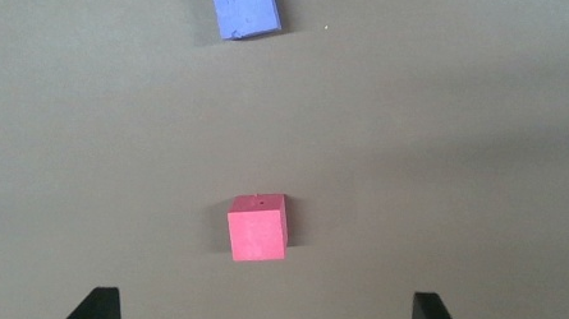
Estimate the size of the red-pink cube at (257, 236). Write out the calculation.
Real size ≈ 7.9 cm
Edges: (257, 194), (257, 260)
Size in the image = 260 - 194 = 66 px
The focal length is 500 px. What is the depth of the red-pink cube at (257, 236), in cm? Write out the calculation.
Distance from the camera = focal length × real size / size in the image = 500 × 7.9 / 66 = 59.8 cm
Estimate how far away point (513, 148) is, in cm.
58.9
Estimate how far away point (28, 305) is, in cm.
64.6
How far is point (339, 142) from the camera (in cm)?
59.5
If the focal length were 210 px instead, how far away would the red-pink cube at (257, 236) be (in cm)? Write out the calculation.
Distance from the camera = focal length × real size / size in the image = 210 × 7.9 / 66 = 25.1 cm
